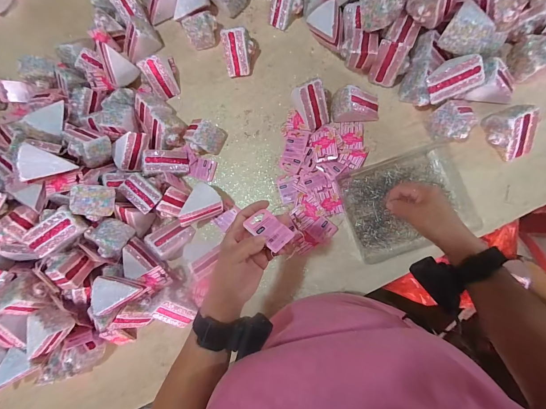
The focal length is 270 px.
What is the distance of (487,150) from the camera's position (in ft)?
1.69

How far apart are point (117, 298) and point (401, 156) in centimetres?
61.0

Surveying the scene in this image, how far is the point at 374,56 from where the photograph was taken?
0.49 meters

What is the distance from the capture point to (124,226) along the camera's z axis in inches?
21.20

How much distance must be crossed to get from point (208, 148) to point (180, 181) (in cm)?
9.9

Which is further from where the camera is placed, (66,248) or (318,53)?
(318,53)

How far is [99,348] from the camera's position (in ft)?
1.87

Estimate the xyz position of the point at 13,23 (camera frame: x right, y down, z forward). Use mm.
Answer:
(-761, -532, 776)

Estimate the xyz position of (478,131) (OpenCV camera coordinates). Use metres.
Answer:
(0.401, -0.142, 0.521)

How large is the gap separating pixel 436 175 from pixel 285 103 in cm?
33.9

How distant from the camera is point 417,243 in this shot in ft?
1.67

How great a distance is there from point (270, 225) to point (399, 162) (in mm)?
320

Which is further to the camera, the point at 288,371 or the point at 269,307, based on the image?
the point at 269,307

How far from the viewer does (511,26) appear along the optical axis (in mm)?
489

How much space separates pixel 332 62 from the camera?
577 mm

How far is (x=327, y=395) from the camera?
23.8cm

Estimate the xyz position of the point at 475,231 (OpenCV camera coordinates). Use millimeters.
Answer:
(382, 50, 505)

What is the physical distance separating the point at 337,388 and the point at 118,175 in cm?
57.3

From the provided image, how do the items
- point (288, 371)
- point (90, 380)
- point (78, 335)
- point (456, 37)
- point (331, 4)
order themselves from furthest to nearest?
point (90, 380) → point (78, 335) → point (331, 4) → point (456, 37) → point (288, 371)

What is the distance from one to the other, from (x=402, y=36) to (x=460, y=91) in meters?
0.14

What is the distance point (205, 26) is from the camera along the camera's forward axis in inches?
23.12

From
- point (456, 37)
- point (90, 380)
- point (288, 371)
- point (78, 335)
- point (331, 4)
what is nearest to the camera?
point (288, 371)

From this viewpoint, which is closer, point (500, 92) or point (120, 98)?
point (500, 92)
